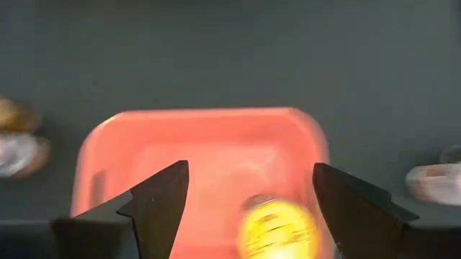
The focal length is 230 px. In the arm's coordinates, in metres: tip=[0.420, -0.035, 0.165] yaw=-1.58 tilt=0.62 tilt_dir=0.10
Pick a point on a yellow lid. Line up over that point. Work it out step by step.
Yellow lid: pixel (279, 233)
Spot straight below the gripper: (251, 182)
Offset right in the picture ≈ 0.017 m
Offset up in the picture ≈ -0.037 m
Picture right, in the arm's axes = (cos(yaw), sin(yaw)) = (cos(-1.58), sin(-1.58)) = (-0.009, -1.000)
Picture up, in the arm's axes = (-sin(yaw), cos(yaw)) = (1.000, -0.009)
Move = offset right × picture right + offset up × picture up = 0.017 × (-0.009, -1.000) + (-0.037) × (1.000, -0.009) = (-0.037, -0.017) m
New position = tip + move = (0.420, -0.035) + (-0.037, -0.017) = (0.383, -0.052) m
Distance to move = √((-0.037)² + (-0.017)²) = 0.041 m
Lined up before the move (within 0.02 m)? 0.041 ≥ 0.02, so no
